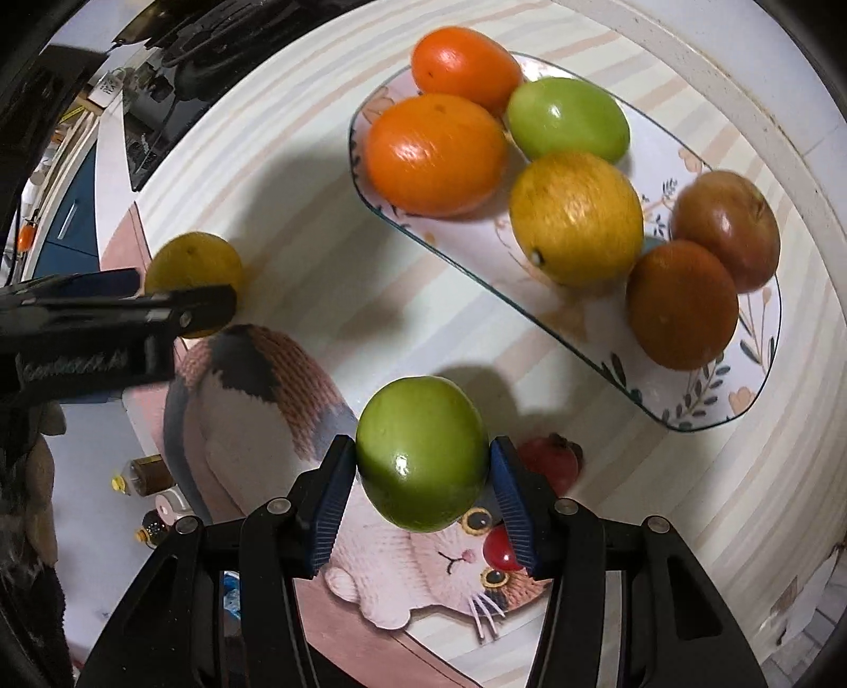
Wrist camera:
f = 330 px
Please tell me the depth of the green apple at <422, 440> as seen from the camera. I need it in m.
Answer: 0.098
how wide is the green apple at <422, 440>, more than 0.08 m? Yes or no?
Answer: No
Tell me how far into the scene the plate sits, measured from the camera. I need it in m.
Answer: 0.136
